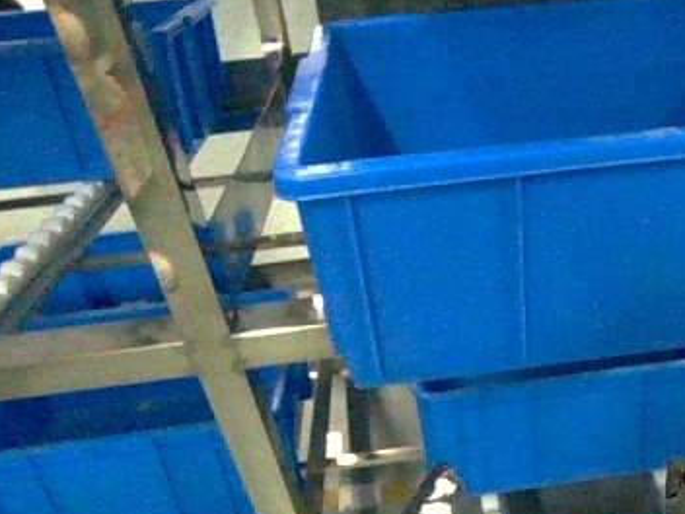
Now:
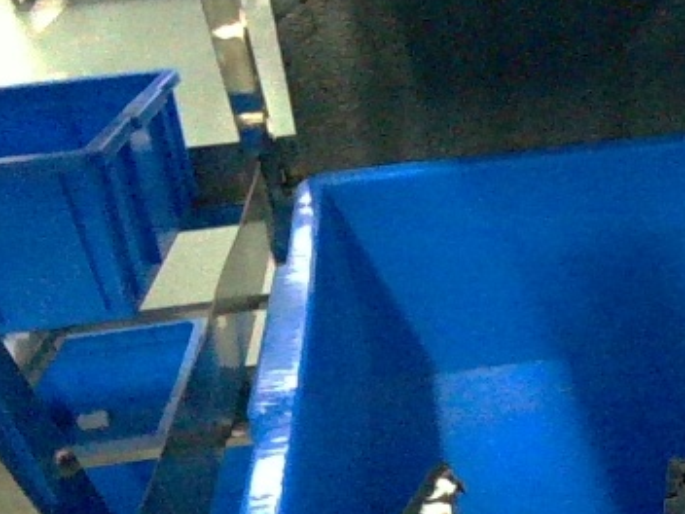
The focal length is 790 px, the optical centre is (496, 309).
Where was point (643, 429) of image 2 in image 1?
hidden
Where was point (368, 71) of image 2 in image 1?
out of view
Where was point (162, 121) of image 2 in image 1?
[204, 31]
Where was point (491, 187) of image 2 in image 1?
[452, 33]
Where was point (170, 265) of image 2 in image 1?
[207, 153]
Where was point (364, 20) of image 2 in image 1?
out of view
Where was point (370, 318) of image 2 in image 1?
[366, 133]
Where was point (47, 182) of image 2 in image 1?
hidden
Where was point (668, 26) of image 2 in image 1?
out of view
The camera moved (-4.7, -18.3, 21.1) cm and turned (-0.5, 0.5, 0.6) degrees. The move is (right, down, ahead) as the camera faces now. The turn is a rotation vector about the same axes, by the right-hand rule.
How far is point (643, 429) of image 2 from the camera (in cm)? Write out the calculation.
Match in image 1: hidden, so can't triangulate
Estimated depth ≈ 53.8 cm
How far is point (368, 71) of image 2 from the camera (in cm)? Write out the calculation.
Match in image 1: out of view, so can't triangulate
Estimated depth ≈ 49.3 cm
